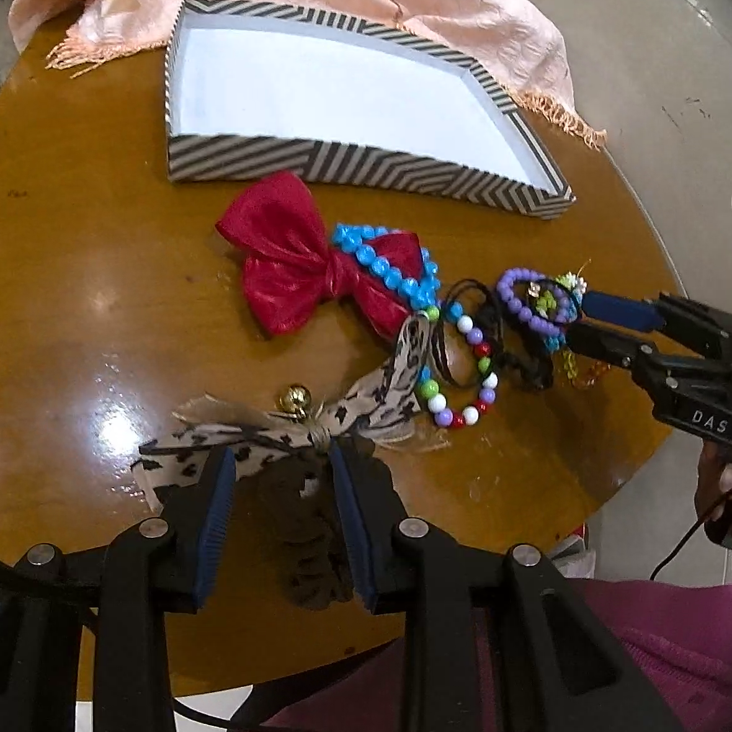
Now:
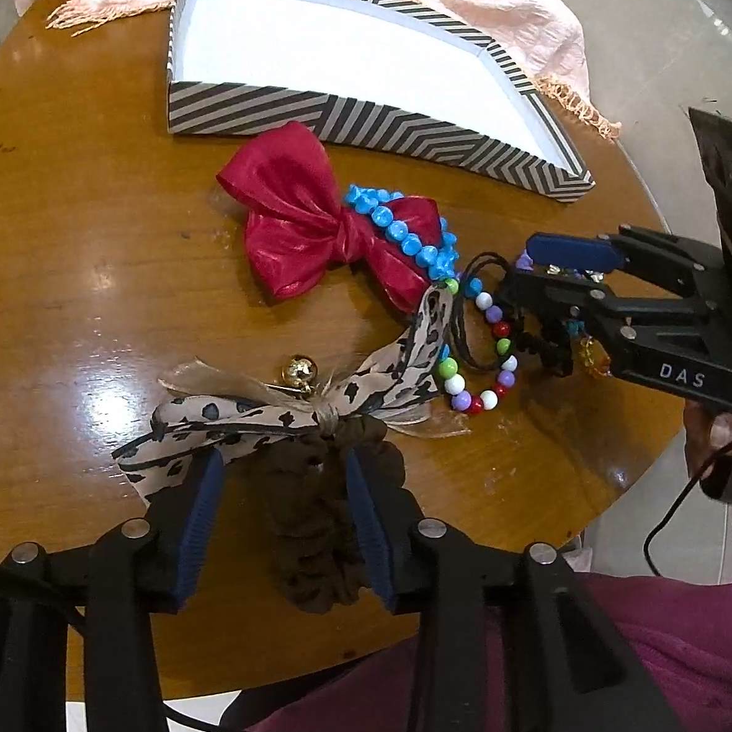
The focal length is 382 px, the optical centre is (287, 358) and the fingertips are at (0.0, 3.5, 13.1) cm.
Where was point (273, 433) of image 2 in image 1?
[275, 452]
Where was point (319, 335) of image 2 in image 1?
[311, 364]
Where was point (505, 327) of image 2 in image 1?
[487, 348]
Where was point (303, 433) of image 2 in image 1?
[299, 452]
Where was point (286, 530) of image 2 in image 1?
[288, 538]
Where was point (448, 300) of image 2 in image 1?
[426, 328]
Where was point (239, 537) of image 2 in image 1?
[244, 545]
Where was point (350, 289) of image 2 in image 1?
[338, 319]
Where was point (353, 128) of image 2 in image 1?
[339, 169]
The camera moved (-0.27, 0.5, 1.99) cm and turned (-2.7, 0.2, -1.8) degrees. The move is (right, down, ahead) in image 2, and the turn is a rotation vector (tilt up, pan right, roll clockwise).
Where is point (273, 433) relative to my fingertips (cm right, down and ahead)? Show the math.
Same point in image 1: (275, 452)
Lens distortion: small
Corrected for the turn = (275, 452) rotated by (2.7, -0.2, 1.8) degrees = (271, 433)
Shift in x = 271 - 273 = -2 px, too small to triangulate
Depth ~ 12.5 cm
Right of the camera = (x - centre x) * depth / focal length = (273 - 287) * 12.5 / 382 = -0.5 cm
Down from the camera = (y - centre y) * depth / focal length = (433 - 358) * 12.5 / 382 = 2.5 cm
Offset = (right, down, depth) - fingertips = (-0.5, 2.5, 12.5) - (0.0, 3.5, 13.1) = (-0.5, -1.0, -0.6) cm
Would the fingertips close on that exact spot? maybe
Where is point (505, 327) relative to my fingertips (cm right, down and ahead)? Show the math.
Same point in image 1: (487, 348)
Lens distortion: too large to triangulate
Depth ~ 17.8 cm
Right of the camera ~ 11.6 cm
Down from the camera ~ -1.6 cm
Offset = (right, down, depth) - fingertips = (11.6, -1.6, 17.8) - (0.0, 3.5, 13.1) = (11.6, -5.1, 4.7) cm
Would the fingertips close on that exact spot? no
